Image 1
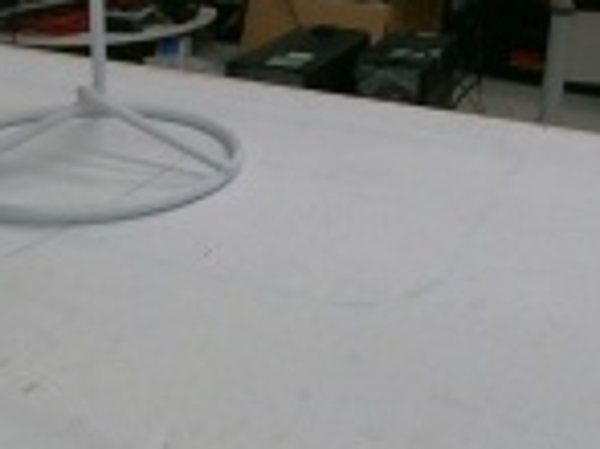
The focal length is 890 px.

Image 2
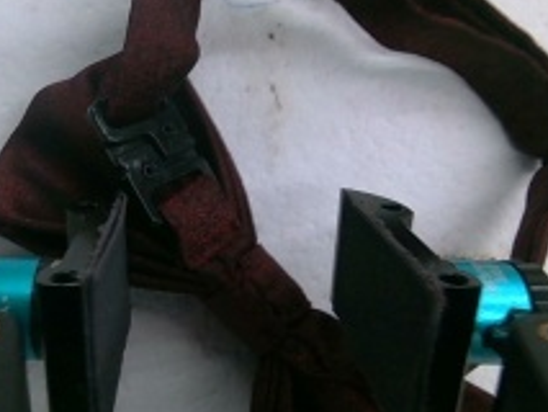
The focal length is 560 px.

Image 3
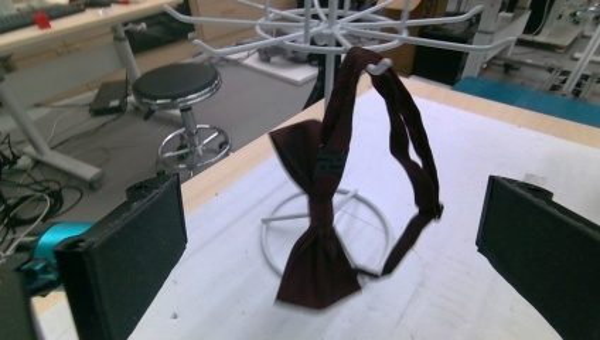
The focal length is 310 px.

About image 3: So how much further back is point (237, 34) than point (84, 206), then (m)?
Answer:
1.376 meters.
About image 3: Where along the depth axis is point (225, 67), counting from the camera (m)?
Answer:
2.412 meters.
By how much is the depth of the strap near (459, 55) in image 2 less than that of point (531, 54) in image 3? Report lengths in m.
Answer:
2.254 meters.
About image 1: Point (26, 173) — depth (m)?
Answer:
0.366 meters.
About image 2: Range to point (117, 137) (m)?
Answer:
0.092 meters.
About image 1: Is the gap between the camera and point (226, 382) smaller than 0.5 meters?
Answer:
Yes.
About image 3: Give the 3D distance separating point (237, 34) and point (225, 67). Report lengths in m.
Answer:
0.445 meters.
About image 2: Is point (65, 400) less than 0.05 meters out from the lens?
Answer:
No.
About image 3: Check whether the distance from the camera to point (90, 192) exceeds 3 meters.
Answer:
No.
